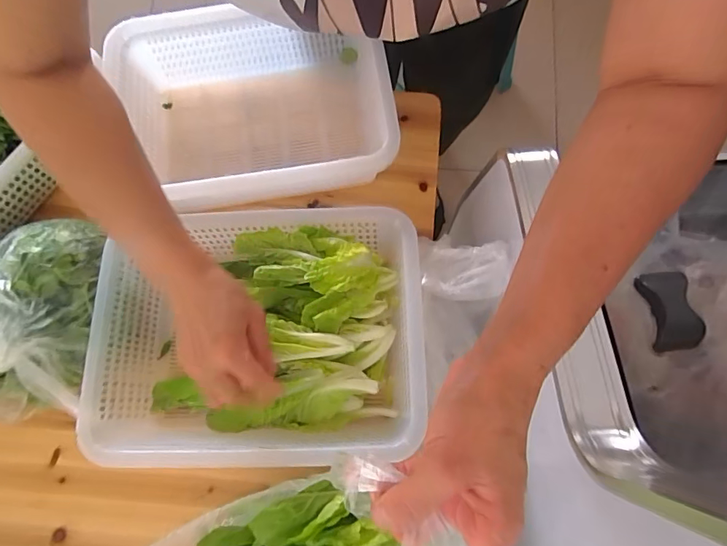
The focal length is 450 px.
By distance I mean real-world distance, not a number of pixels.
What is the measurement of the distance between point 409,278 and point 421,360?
0.266ft

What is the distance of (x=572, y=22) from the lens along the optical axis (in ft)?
3.887

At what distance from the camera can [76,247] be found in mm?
460

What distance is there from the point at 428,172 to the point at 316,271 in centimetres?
22.9

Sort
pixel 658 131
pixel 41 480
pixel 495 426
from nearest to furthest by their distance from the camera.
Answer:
pixel 495 426 < pixel 658 131 < pixel 41 480

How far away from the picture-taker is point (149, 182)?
361mm

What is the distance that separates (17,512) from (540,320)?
22.88 inches

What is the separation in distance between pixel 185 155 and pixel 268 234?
20.6cm

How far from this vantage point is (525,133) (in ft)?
4.094

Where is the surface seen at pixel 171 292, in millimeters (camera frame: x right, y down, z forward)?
(-156, 16, 366)

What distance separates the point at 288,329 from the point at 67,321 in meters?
0.220

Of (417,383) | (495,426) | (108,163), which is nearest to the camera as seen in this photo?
(495,426)

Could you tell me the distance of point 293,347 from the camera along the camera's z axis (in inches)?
16.98

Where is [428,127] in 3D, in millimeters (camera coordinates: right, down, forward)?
(85, -189, 585)

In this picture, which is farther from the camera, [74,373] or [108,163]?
[74,373]

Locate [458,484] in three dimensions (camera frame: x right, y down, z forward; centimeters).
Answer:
(4.2, 9.3, 19.8)

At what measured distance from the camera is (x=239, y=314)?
1.176 feet

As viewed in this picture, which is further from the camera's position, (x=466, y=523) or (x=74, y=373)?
(x=74, y=373)

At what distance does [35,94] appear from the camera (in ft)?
0.988

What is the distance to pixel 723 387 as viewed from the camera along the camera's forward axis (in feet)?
1.429

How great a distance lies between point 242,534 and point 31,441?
0.917 feet

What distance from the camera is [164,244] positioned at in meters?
0.362

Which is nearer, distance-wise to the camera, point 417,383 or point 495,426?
point 495,426
